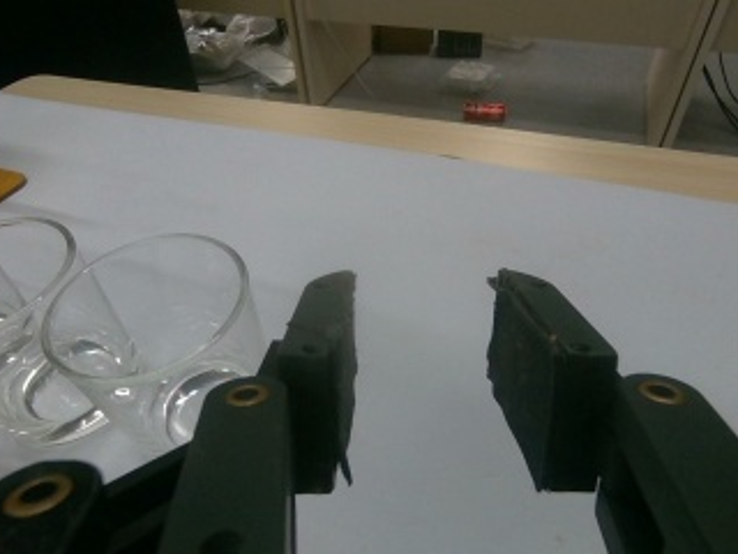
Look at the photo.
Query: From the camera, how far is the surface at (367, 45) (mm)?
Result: 2162mm.
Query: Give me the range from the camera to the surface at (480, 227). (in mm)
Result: 329mm.
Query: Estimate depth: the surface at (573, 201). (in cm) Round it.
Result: 34cm.
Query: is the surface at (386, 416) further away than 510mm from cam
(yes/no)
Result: No.
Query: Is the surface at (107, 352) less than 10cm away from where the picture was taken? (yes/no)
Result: No.
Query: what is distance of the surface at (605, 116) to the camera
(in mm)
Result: 1767mm.
